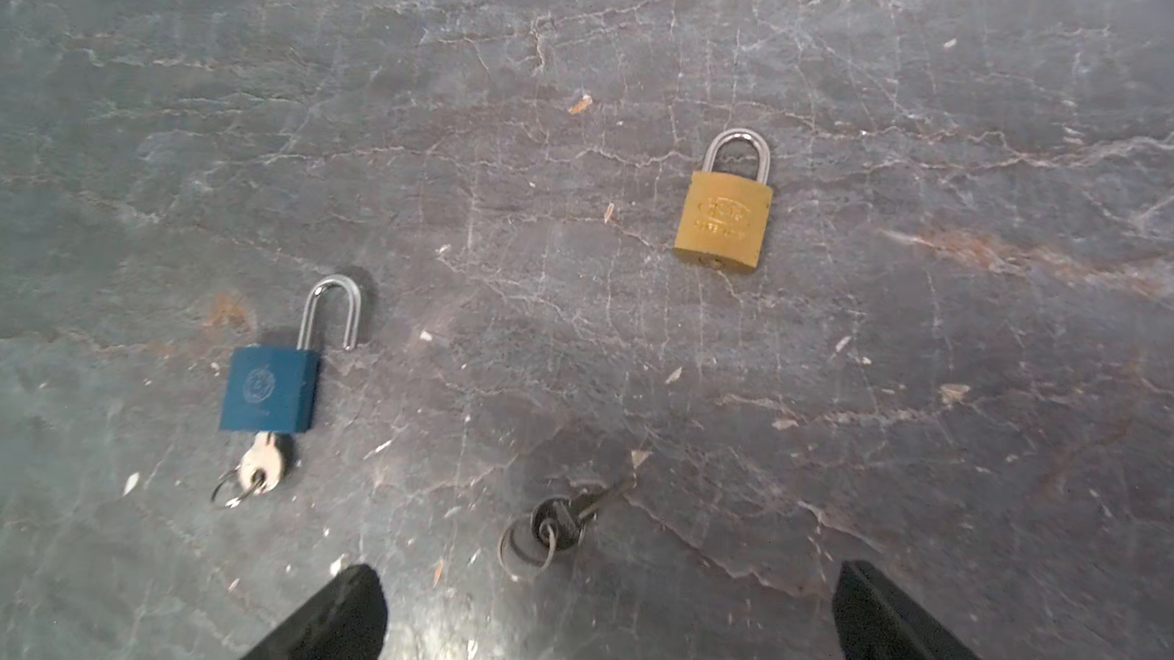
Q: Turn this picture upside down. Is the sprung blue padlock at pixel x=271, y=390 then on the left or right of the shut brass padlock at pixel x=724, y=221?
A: right
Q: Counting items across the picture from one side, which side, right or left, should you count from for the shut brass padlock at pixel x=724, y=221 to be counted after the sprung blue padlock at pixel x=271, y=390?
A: left
